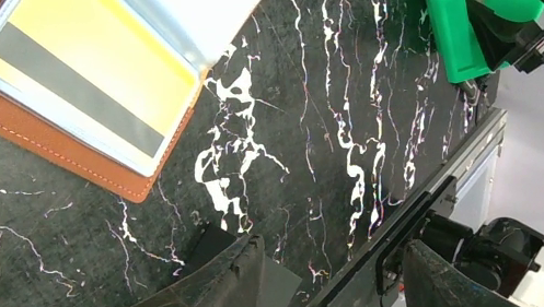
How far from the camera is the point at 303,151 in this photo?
36.6 centimetres

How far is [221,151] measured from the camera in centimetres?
30.2

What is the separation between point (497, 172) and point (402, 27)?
0.511 m

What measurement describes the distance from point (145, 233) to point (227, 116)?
8.3 centimetres

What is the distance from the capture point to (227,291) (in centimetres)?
10.2

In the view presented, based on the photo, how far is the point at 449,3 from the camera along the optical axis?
0.408 metres

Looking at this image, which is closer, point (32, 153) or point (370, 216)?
point (32, 153)

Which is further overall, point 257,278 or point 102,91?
point 102,91

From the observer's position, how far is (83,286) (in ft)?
0.840

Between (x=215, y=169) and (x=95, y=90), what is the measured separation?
101 millimetres

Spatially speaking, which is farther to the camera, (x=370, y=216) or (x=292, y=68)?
(x=370, y=216)

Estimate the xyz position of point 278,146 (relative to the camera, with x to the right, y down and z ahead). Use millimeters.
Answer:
(6, -4, 341)

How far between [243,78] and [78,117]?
110 millimetres

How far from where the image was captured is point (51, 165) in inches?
8.91

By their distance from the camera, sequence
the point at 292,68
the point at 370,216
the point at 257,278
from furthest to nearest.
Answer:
the point at 370,216, the point at 292,68, the point at 257,278

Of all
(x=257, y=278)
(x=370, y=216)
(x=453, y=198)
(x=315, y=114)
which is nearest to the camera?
(x=257, y=278)

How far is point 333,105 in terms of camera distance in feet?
1.238

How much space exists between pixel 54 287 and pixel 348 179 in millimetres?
261

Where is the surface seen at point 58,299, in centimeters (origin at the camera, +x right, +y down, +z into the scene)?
(-10.6, 7.4, 24.8)

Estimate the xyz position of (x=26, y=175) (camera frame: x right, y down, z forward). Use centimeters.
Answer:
(-10.5, 1.0, 22.0)

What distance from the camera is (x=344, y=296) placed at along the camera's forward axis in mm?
498

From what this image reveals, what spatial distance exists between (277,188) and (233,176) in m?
0.050

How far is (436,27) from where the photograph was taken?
0.434 meters
